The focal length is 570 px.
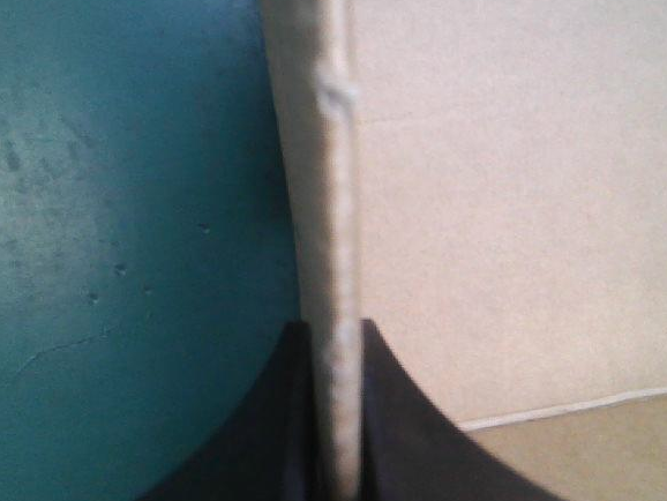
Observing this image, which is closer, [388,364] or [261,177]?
[388,364]

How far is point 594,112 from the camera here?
0.594 feet

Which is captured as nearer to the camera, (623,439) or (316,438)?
(316,438)

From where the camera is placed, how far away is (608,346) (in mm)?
210

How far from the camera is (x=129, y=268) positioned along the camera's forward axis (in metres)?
0.186

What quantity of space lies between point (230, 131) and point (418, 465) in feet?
0.423

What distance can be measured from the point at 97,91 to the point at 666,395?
225 millimetres

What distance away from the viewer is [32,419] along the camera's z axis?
201mm

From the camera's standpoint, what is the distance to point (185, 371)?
0.200m

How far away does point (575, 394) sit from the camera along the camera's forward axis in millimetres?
216

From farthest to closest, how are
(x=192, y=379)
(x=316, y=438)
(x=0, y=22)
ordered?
(x=192, y=379)
(x=0, y=22)
(x=316, y=438)

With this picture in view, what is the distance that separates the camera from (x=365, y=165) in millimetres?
178

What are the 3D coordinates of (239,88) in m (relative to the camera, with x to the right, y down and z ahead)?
(-0.029, -0.049, 0.171)

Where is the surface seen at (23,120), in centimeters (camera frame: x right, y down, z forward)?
(-9.2, -3.9, 16.9)

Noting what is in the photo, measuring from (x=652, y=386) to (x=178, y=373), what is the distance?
0.172m

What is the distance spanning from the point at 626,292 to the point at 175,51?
0.170 m

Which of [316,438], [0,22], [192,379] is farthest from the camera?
[192,379]

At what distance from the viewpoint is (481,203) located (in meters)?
0.187

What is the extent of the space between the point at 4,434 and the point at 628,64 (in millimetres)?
240

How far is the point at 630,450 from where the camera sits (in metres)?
0.211

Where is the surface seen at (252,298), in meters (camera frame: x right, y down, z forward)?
(-0.027, 0.016, 0.193)

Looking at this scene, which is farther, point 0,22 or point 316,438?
point 0,22

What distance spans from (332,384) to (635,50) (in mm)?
152
